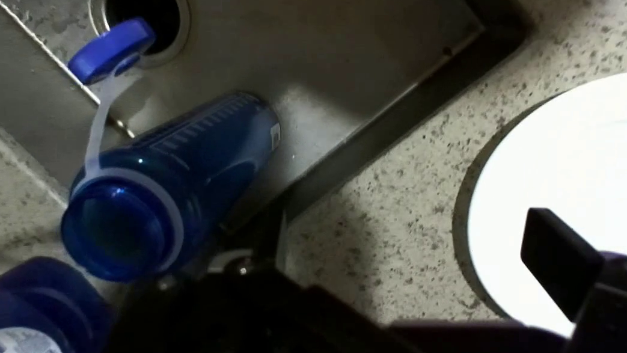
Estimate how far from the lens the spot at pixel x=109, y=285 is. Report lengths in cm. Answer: 42.9 centimetres
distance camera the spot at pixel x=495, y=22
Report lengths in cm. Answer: 38.2 centimetres
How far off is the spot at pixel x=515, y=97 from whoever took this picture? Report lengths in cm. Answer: 31.6 centimetres
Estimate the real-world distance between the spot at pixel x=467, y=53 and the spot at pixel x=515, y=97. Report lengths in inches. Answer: 4.3 inches
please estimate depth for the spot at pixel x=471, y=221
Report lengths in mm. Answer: 336 millimetres
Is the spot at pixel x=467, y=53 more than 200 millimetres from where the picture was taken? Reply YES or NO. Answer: YES
